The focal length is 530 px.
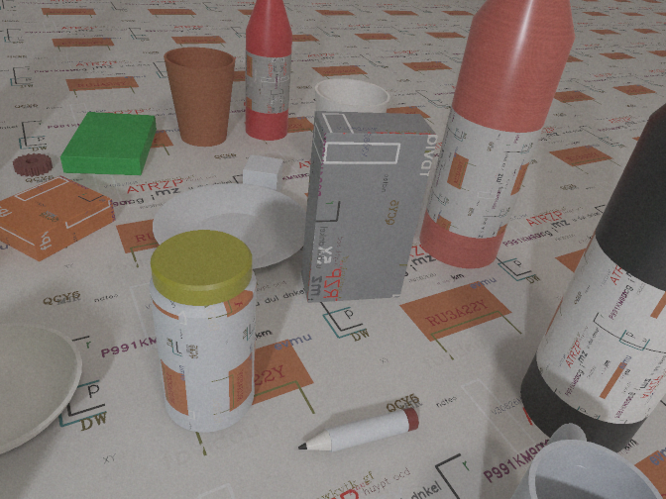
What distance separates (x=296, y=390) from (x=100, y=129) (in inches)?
17.82

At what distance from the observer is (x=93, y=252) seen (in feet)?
1.671

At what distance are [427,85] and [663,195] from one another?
2.586 ft

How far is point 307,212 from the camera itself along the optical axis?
0.463 metres

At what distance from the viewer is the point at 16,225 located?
48.7 centimetres

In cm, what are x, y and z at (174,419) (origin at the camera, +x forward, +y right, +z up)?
(36.2, -10.7, -11.6)

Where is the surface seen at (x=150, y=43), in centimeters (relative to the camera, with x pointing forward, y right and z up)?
(102.5, -35.0, 39.6)

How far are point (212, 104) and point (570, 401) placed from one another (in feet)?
1.732

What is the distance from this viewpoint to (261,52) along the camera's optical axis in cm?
67.0

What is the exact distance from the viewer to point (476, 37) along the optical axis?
43.9 cm

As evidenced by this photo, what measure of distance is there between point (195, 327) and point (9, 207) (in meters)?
0.317

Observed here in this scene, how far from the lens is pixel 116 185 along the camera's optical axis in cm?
60.8

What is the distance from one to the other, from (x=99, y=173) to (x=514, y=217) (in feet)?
1.638

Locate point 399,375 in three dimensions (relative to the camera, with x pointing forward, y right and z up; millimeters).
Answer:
(424, 54, -102)

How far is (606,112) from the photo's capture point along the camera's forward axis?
3.278ft

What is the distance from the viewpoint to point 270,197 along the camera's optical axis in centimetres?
58.9

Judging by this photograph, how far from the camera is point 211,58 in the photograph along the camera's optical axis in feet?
2.309

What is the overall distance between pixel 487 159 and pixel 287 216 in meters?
0.216
